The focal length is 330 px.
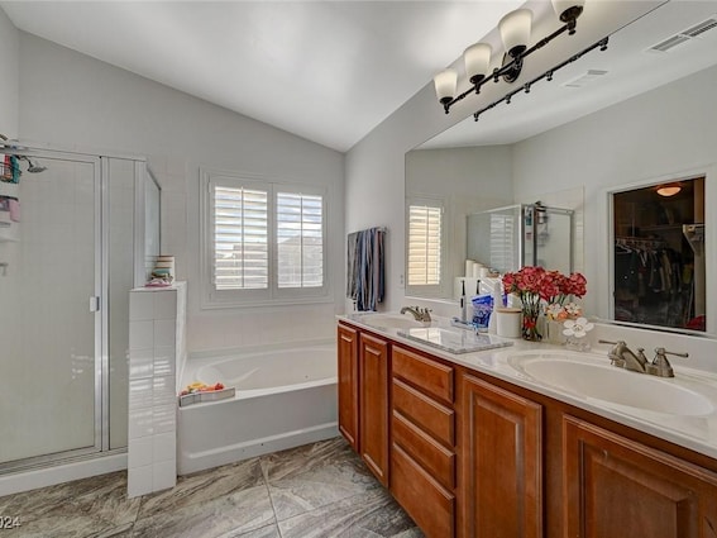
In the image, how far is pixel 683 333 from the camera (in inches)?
43.7

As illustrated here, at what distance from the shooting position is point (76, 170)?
2.14 metres

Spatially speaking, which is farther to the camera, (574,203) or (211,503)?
(211,503)

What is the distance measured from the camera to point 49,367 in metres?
2.14

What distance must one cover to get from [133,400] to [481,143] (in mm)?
2470

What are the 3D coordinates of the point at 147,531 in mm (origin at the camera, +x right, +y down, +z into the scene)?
(-1021, 1263, 1573)

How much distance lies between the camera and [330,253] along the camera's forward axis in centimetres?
353

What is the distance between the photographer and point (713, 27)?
3.38 ft

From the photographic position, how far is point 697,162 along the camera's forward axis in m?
1.06

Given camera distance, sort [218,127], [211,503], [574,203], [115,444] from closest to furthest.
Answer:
[574,203]
[211,503]
[115,444]
[218,127]

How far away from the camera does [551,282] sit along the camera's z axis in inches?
56.6

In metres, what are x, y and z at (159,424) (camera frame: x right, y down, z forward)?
(-1.16, 0.91, 1.91)

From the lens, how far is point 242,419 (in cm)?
215

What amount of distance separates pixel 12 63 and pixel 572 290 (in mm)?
3866

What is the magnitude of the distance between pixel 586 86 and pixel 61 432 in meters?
3.46

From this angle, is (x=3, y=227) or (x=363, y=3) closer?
(x=363, y=3)

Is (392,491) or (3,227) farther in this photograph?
(3,227)

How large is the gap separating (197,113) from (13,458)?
2808 millimetres

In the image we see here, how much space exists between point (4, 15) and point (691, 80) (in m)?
3.89

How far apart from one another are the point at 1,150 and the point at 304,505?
2689mm

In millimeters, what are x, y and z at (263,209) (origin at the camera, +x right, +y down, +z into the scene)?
(-931, -581, 3206)

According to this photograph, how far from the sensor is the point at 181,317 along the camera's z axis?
8.22 feet

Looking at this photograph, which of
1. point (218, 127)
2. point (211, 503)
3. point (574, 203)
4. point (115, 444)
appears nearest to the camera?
point (574, 203)
